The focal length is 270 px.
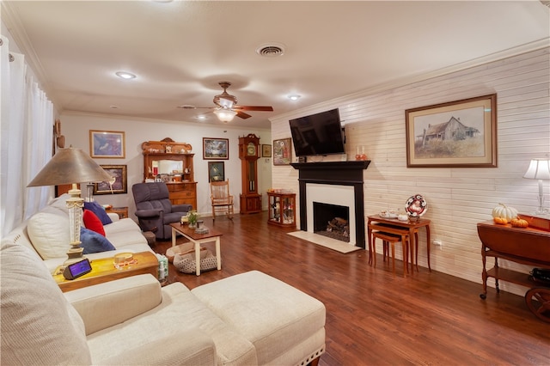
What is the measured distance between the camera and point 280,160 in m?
6.16

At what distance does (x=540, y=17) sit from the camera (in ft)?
6.98

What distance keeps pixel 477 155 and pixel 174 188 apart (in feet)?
19.5

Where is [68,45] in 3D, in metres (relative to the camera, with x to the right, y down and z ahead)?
(-1.95, -1.30, 2.51)

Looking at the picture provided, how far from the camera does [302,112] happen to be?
546cm

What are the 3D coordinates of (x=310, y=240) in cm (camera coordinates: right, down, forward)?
(64, 103, 480)

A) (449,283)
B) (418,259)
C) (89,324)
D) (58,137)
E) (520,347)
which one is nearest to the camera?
(89,324)

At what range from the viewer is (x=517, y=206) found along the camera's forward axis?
2.73m

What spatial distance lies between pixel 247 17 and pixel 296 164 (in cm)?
357

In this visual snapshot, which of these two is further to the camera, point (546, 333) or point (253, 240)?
point (253, 240)

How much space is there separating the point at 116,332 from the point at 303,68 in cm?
301

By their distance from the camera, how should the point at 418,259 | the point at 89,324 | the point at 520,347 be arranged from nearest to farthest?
the point at 89,324, the point at 520,347, the point at 418,259

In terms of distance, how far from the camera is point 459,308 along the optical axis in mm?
2486

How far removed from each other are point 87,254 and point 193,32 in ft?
6.86

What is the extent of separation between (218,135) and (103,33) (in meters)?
5.24

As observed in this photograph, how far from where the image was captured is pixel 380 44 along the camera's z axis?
2564 mm

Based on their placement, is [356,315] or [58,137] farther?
[58,137]

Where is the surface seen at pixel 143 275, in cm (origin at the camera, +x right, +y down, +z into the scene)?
(-83, 59, 170)

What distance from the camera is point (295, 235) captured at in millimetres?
5152

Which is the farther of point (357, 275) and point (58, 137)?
point (58, 137)

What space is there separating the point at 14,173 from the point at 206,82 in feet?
7.55

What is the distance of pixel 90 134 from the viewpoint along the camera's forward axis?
5.79 meters

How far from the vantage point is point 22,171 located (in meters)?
2.31
